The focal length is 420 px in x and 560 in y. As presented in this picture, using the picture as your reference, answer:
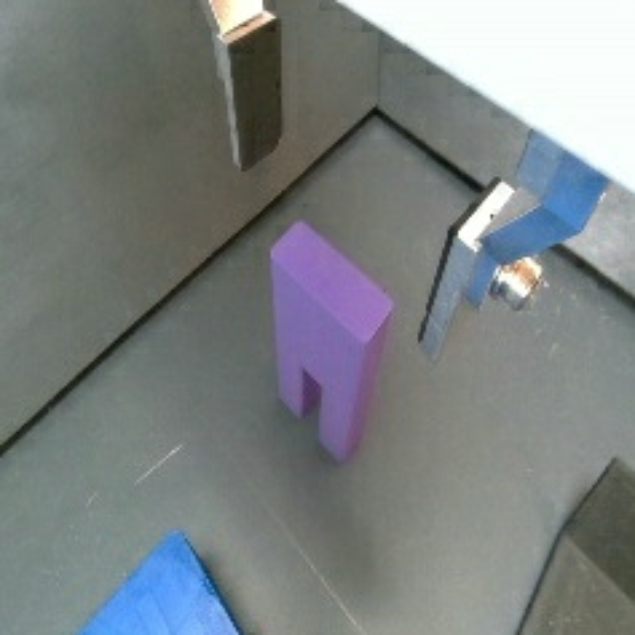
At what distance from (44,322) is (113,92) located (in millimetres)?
113

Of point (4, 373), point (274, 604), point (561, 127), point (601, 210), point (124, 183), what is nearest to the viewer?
point (561, 127)

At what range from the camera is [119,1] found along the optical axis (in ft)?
0.83

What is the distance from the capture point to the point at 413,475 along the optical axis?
0.24m

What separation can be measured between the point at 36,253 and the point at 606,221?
14.74 inches

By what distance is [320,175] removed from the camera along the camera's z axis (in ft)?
1.15

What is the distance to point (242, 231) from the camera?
12.56 inches

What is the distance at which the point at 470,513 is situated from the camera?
0.23 m

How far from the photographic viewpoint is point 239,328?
282 millimetres

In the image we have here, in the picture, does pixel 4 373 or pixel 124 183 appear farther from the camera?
pixel 124 183

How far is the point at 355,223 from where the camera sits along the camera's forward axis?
327 millimetres

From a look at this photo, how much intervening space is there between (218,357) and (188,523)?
79 millimetres

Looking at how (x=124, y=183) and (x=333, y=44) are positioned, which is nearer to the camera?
(x=124, y=183)

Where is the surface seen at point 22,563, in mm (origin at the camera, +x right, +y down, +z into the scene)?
(-153, 96, 215)

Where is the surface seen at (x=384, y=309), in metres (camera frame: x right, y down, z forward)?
(0.027, -0.002, 0.169)

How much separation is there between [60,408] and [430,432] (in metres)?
0.23

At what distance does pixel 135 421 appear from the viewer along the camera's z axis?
9.86 inches

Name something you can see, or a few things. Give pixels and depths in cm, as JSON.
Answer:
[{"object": "board", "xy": [159, 606], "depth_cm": 16.5}]
